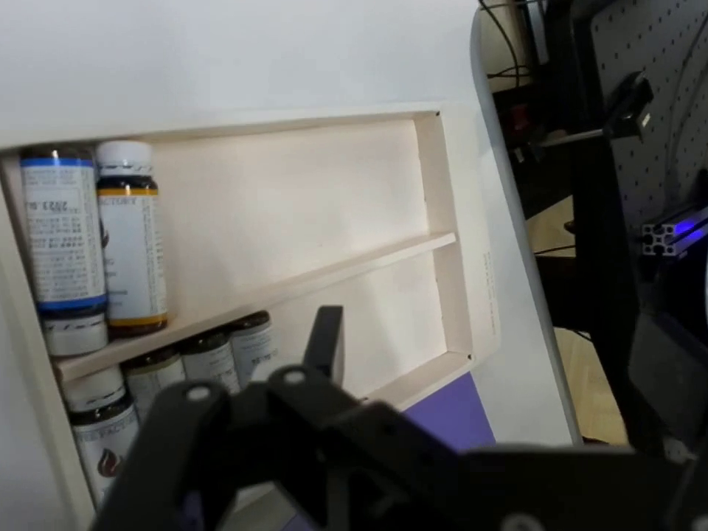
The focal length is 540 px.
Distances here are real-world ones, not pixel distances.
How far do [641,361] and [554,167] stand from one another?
0.405 metres

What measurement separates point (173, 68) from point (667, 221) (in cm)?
47.2

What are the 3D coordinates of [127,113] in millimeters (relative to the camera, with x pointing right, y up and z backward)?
(-99, 66, -245)

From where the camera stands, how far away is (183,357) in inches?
9.74

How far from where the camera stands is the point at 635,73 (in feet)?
1.539

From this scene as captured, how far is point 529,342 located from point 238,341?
1.012 ft

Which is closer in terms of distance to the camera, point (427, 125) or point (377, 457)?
point (377, 457)

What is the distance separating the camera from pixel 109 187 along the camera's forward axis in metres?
0.223

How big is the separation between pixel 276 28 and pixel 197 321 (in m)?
0.162

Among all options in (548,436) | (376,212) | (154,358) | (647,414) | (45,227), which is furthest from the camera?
(647,414)

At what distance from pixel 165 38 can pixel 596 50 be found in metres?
0.337

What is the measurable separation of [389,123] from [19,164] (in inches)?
8.27

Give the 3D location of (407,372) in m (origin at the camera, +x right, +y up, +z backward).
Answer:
(0.037, -0.073, -0.366)

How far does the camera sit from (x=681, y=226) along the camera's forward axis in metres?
0.509

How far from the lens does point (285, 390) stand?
11.2cm

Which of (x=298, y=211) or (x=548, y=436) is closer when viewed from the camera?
(x=298, y=211)

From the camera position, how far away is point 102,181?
8.81 inches

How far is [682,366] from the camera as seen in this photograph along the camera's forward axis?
5.07 inches

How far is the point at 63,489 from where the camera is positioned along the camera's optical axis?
0.733ft

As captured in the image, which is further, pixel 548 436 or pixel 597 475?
pixel 548 436

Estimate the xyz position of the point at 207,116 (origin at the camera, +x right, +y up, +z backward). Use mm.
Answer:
(-64, 66, -245)

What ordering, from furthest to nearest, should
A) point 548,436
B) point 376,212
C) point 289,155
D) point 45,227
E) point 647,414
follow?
point 647,414 > point 548,436 > point 376,212 > point 289,155 > point 45,227

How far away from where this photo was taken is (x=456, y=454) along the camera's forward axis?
0.085m
